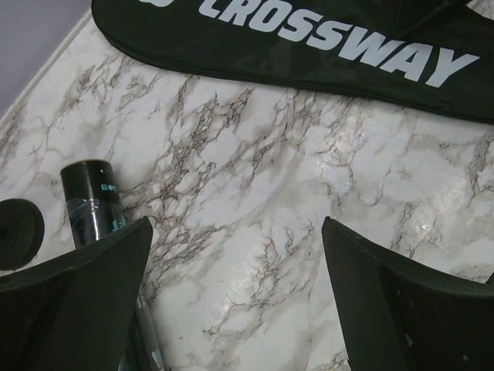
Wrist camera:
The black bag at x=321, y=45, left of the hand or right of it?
Right
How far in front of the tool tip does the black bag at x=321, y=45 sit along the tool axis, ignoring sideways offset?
Around 33.6 centimetres
